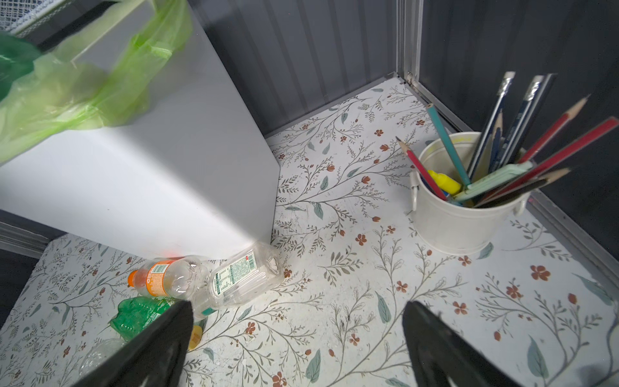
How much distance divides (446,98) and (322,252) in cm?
40.0

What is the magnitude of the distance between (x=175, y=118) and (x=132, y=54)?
5.6 cm

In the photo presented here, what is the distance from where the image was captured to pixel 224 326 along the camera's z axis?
0.340 m

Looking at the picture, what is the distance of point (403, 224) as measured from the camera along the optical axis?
0.324 metres

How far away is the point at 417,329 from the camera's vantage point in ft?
0.273

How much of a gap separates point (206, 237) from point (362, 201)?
0.252 m

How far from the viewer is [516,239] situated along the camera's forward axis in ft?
0.873

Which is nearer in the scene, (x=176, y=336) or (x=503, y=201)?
(x=176, y=336)

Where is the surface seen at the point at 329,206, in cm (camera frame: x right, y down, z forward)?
(5.4, 2.9, 38.7)

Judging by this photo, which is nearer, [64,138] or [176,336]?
[176,336]

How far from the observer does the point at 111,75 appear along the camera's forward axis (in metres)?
0.164

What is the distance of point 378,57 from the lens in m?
0.512

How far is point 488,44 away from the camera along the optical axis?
0.311 metres

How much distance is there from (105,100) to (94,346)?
490 millimetres

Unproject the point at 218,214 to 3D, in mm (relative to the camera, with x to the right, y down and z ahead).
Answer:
(-99, 29, 268)

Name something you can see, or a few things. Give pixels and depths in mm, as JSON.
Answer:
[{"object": "cup", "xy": [458, 224], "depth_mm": 221}]

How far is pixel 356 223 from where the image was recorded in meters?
0.350

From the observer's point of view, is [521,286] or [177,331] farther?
[521,286]
